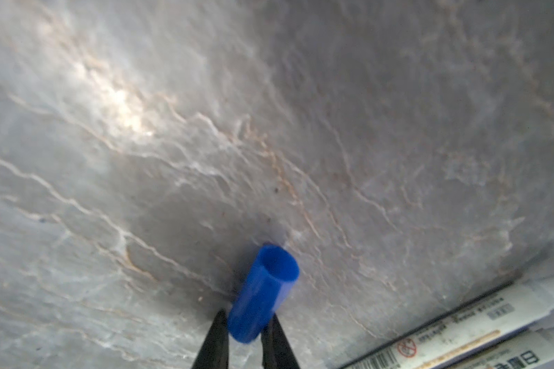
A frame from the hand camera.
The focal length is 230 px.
the blue cap at pixel (263, 291) est. width ... 1.3 centimetres
camera-to-blue cap at pixel (263, 291) distance ... 7.2 centimetres
